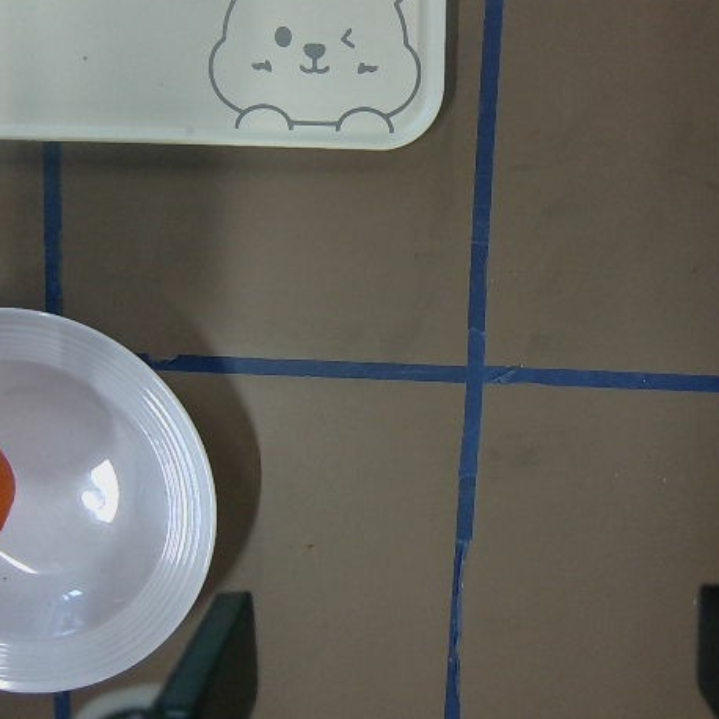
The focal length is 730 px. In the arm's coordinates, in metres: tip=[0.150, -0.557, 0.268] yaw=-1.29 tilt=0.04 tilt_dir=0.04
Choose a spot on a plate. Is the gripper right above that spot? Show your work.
Plate: pixel (91, 573)
Where the gripper would land: (435, 406)
Error right in the image ≈ -0.208 m
Error up in the image ≈ -0.096 m
Image right, in the arm's axes = (cos(yaw), sin(yaw)) = (cos(-1.29), sin(-1.29)) = (0.277, -0.961)
Image up, in the arm's axes = (-sin(yaw), cos(yaw)) = (0.961, 0.277)
Move = error right × image right + error up × image up = -0.208 × (0.277, -0.961) + (-0.096) × (0.961, 0.277) = (-0.150, 0.173) m
Target = tip + move = (0.150, -0.557) + (-0.150, 0.173) = (0.000, -0.384) m
Length of the move = √((-0.150)² + 0.173²) = 0.229 m
Lined up (within 0.02 m)? 0.229 ≥ 0.02, so no
